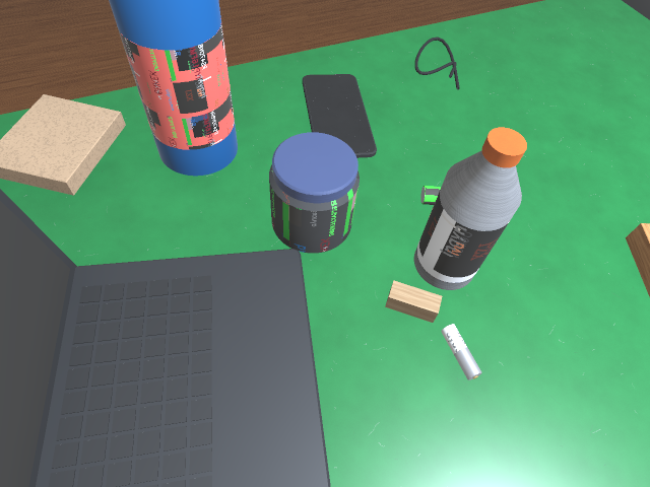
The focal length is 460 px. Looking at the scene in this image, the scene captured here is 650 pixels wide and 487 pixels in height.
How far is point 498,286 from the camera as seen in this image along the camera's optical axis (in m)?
0.466

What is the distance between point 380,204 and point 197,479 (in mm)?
318

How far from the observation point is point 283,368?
394 mm

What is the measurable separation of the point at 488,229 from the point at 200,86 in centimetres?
29.0

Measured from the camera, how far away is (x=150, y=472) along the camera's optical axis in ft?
1.133

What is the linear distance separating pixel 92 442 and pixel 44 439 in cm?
3.5

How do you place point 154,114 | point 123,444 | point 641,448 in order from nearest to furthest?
point 123,444, point 641,448, point 154,114

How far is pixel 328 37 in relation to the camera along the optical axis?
7.044ft

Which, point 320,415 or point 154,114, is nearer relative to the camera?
point 320,415

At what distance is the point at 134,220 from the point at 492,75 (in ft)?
1.737

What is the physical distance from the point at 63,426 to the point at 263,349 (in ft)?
0.513

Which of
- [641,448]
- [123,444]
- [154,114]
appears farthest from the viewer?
[154,114]

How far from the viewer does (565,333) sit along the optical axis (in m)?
0.440

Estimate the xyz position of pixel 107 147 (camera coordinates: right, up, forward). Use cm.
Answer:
(-24.3, 10.8, 53.5)

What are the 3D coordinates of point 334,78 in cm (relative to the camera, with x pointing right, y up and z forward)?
(1.4, 22.4, 62.6)

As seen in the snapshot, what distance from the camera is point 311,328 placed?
16.90 inches

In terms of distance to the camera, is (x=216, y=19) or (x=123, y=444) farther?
(x=216, y=19)

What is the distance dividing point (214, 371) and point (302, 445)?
0.309 feet

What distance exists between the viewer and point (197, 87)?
0.434 meters

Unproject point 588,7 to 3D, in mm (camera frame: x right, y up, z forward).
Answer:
(478, 428, 808)

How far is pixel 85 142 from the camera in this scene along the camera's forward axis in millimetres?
513

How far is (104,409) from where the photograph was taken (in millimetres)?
369
